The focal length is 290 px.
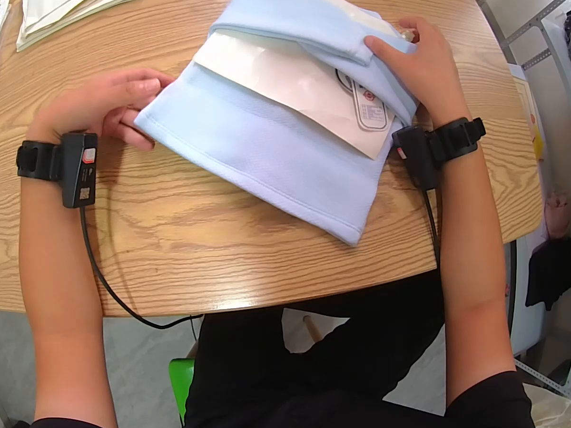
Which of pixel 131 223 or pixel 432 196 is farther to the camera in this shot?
pixel 432 196

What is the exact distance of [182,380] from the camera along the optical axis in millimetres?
582

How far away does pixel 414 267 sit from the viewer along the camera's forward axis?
318mm

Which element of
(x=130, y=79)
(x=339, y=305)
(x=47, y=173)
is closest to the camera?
(x=47, y=173)

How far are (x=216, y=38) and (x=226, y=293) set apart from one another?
0.286 m

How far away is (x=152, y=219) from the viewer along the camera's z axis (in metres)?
0.289

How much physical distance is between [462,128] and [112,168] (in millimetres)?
379

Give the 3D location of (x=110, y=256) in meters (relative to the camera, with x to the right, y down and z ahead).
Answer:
(-0.193, 0.051, 0.282)

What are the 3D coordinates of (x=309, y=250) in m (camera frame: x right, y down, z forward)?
(0.025, 0.038, 0.305)

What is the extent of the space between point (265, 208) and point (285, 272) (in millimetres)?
69

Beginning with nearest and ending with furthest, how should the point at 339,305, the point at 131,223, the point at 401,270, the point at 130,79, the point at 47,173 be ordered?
the point at 47,173 → the point at 130,79 → the point at 131,223 → the point at 401,270 → the point at 339,305

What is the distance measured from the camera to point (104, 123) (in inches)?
10.25

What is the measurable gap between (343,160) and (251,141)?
0.317ft

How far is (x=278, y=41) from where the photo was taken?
29.4cm

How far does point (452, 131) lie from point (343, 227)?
15.4cm

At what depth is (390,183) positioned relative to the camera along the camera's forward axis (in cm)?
31.6

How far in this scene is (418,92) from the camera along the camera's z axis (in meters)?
0.274

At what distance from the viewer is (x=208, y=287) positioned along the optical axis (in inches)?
11.56

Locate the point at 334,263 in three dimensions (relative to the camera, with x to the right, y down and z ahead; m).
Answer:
(0.053, 0.053, 0.308)

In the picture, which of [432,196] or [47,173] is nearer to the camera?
[47,173]

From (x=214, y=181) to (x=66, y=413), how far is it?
10.83 inches

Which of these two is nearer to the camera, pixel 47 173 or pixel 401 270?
pixel 47 173

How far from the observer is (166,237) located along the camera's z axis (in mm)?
289
